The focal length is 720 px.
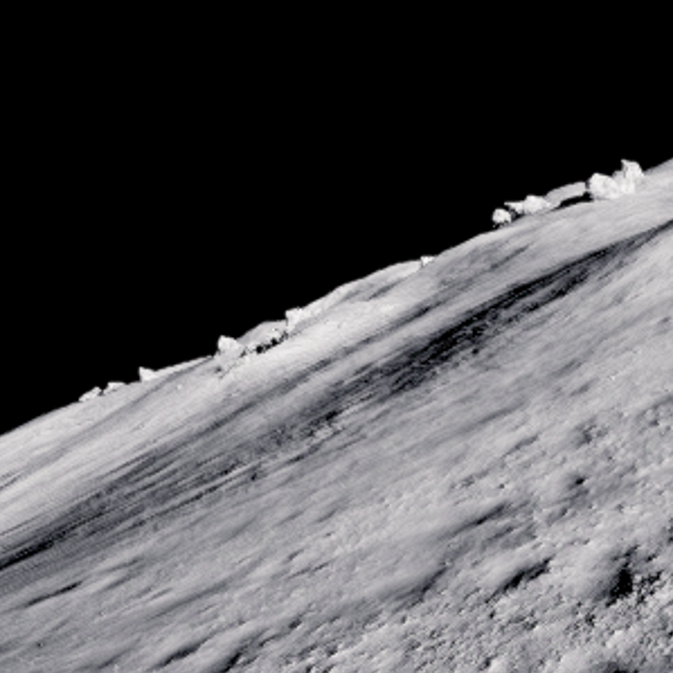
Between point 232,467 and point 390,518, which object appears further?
point 232,467

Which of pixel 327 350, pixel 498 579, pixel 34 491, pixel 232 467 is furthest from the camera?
pixel 327 350

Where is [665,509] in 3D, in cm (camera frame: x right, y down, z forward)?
(350, 185, 719)

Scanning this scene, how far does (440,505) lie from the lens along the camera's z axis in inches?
385

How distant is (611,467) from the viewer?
883 centimetres

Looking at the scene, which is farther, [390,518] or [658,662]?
[390,518]

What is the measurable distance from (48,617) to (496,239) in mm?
60120

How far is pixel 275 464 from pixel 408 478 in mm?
6621

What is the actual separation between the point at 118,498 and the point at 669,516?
22.4m

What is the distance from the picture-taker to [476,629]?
245 inches

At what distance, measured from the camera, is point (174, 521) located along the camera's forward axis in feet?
52.0

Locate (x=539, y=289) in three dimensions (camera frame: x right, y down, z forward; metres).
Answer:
(7.19, -1.51, 25.31)

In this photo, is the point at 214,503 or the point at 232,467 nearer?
the point at 214,503

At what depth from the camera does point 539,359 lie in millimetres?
15703

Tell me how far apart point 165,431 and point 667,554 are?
1457 inches

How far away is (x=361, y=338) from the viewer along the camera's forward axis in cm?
4478

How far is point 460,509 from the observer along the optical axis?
9.36 meters

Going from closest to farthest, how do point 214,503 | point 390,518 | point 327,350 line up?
1. point 390,518
2. point 214,503
3. point 327,350

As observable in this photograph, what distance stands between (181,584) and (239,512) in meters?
3.05

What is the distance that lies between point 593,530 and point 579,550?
0.43 metres

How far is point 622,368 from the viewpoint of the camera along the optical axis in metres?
12.5

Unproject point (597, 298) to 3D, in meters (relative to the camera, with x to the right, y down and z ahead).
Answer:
(6.98, -0.91, 18.95)

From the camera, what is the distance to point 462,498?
9690mm
